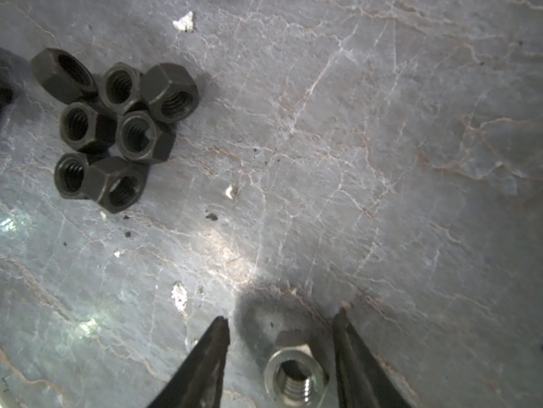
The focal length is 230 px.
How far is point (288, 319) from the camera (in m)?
0.102
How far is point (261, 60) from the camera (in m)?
0.105
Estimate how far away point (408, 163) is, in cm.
9.4
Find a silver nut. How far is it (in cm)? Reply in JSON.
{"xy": [295, 375], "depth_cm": 9.9}
